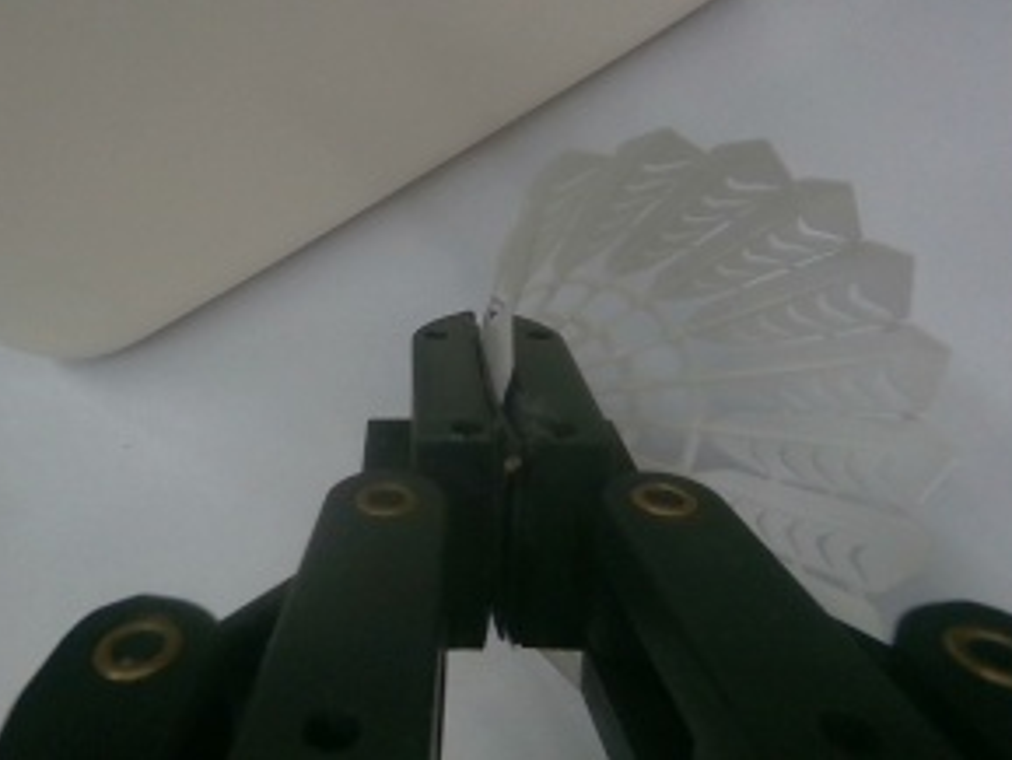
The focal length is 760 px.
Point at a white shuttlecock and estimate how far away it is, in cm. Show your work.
Pixel: (723, 299)
Edges: (534, 191), (944, 471)
Apparent size = √((944 − 534)² + (471 − 191)²) = 496 px
True size ≈ 10.0 cm
Distance = focal length × true size / apparent size = 760 × 10.0 / 496 = 15.3 cm
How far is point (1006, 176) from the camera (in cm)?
18.4
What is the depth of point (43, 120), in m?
0.126
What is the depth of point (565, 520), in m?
0.079
